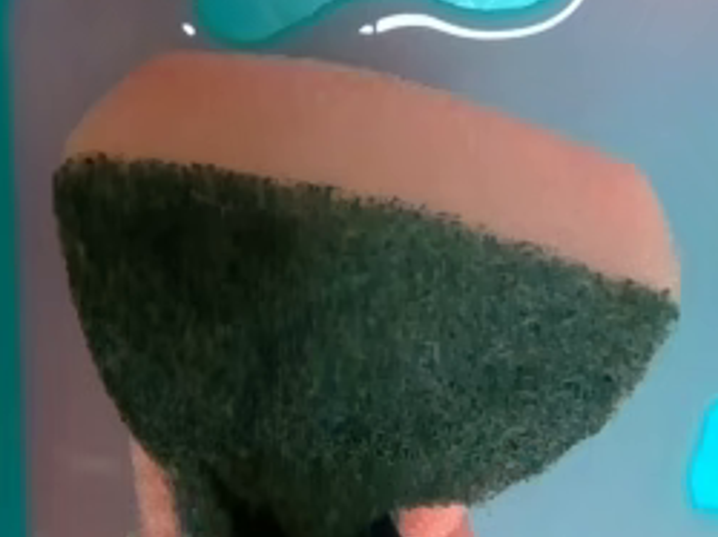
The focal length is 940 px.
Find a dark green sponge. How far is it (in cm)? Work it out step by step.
Position in the image: (360, 354)
Endpoints: (77, 300), (577, 443)
Span in the image = √((577 − 77)² + (443 − 300)²) = 520 px
Actual span ≈ 4.8 cm
Distance = focal length × actual span / span in the image = 940 × 4.8 / 520 = 8.7 cm
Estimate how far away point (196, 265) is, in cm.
8.1
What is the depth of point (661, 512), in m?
0.187
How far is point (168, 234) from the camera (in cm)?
8.0
